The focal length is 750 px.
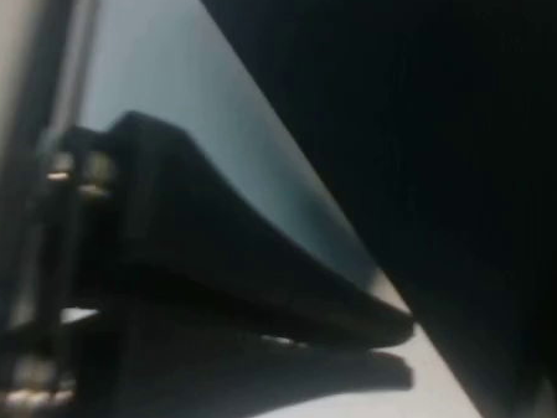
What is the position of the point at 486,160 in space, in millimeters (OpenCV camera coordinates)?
(45, -11, 165)

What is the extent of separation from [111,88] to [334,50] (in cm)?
5.8

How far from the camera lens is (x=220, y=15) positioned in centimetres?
18.2

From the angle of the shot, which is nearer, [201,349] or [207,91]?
[201,349]

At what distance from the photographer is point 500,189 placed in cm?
16.4

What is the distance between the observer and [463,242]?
0.168m

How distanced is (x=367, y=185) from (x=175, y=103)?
52 millimetres

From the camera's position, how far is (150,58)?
7.37 inches

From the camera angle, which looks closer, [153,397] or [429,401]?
[153,397]

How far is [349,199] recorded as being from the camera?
177 mm

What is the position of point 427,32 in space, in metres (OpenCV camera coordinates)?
(0.033, -0.038, 0.167)

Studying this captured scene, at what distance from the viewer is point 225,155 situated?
7.31 inches

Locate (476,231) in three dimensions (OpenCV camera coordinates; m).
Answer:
(0.044, 0.005, 0.167)

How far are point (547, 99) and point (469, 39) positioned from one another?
0.021 metres

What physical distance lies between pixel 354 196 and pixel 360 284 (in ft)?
0.070

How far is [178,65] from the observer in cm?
18.5

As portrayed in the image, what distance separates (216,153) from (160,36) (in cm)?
3.1

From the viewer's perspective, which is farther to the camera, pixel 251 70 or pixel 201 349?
pixel 251 70

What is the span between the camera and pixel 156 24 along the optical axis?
0.185 meters

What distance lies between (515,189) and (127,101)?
0.315 ft

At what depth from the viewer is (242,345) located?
135 millimetres
